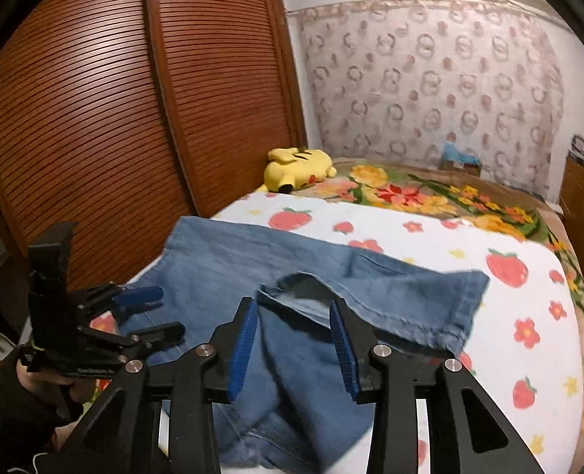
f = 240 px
What's the additional depth of the spot at pixel <346, 43> compared with the spot at pixel <214, 208>?
A. 2021 mm
B. 3829 mm
C. 1067 mm
D. 563 mm
D
How far is the spot at pixel <373, 241> from where the picture was taken?
A. 323 mm
B. 524 mm
A
Find the real distance, not the image one, between the spot at pixel <311, 140> and the spot at pixel <373, 241>.
A. 4423 mm
B. 498 mm
C. 2136 mm
D. 1031 mm
C
I need the actual distance from the spot at pixel <142, 148> to the spot at pixel <214, 208>, not the on-screen one.
A. 406 mm
B. 88 mm
C. 873 mm
D. 189 mm
A
Please identify which of the spot at pixel <302, 257> and the spot at pixel <277, 213> is nearest the camera.
A. the spot at pixel <302, 257>
B. the spot at pixel <277, 213>
A
